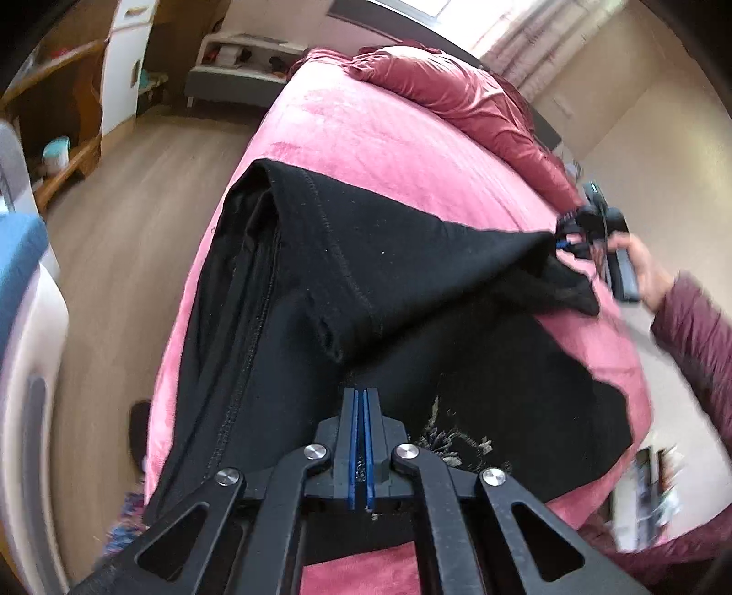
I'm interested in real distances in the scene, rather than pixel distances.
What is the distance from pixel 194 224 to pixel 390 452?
0.899 m

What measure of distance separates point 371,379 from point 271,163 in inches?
6.21

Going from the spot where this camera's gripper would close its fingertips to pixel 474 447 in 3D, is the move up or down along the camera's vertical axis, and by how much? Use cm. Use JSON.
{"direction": "down", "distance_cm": 6.9}

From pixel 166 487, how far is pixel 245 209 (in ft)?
0.638

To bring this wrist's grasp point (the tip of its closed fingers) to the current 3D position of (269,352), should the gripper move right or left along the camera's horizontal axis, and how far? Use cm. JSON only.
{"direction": "left", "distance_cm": 5.1}

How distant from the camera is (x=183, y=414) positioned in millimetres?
130

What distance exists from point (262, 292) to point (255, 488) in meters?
0.132

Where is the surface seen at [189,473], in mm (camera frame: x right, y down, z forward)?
(-86, 78, 108)

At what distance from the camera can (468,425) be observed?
20.5 cm

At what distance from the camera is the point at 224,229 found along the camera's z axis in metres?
0.196

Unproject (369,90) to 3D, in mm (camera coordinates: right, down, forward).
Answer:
(32, -694, 645)

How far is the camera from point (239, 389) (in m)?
0.142

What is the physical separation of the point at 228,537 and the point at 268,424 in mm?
89

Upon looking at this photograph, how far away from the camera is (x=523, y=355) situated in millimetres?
282

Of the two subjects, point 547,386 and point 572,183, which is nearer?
point 547,386

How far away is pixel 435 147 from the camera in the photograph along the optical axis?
551 millimetres

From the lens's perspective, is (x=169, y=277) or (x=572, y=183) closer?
(x=169, y=277)

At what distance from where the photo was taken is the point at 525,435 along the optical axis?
0.234 metres

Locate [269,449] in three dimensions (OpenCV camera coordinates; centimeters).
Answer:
(-4.6, 6.6, 12.8)

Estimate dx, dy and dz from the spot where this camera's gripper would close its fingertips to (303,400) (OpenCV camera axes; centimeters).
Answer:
(-3.0, 0.9, 1.6)

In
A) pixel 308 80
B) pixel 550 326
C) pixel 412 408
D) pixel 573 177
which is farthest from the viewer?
pixel 573 177

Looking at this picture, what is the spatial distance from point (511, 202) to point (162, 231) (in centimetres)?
99.8

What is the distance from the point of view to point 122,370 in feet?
1.516

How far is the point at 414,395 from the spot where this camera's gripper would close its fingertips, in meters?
0.065

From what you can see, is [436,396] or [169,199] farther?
[169,199]

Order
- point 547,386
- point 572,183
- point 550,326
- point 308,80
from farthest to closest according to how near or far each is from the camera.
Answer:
point 572,183 → point 308,80 → point 550,326 → point 547,386

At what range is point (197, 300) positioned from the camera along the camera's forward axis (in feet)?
0.562
